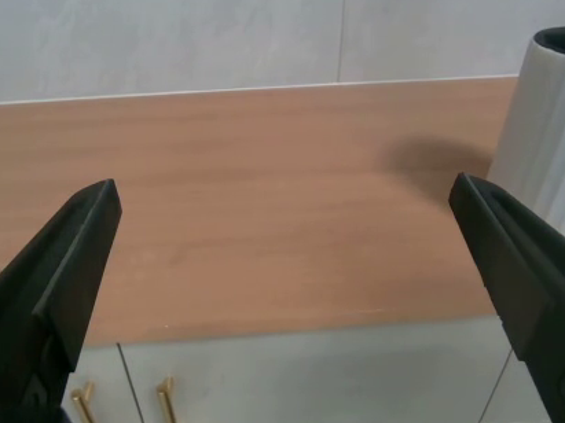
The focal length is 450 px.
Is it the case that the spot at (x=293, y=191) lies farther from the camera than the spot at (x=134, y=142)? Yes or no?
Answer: no
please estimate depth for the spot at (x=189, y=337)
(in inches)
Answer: Maybe 14.8 inches.
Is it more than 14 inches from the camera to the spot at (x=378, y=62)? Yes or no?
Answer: yes
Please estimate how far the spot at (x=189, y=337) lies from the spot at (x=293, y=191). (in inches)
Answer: Best guess: 9.6 inches.
